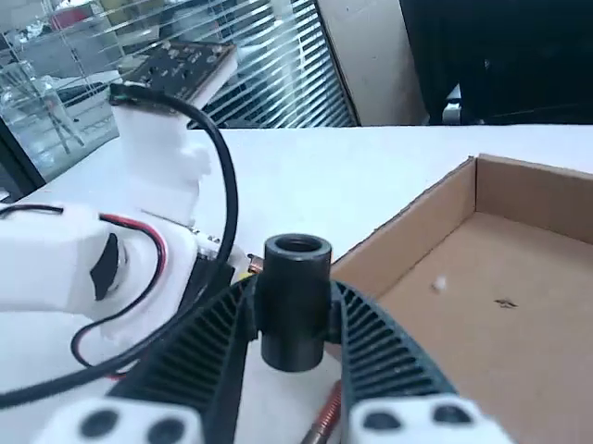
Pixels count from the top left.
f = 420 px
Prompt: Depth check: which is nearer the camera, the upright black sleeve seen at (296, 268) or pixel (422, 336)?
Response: The upright black sleeve seen at (296, 268) is closer to the camera.

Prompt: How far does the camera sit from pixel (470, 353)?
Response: Approximately 19.5 centimetres.

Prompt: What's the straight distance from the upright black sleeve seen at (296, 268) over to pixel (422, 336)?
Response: ~12.6 centimetres

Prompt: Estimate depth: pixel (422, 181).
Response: Approximately 32.8 centimetres.

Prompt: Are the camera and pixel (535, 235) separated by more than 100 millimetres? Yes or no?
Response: yes

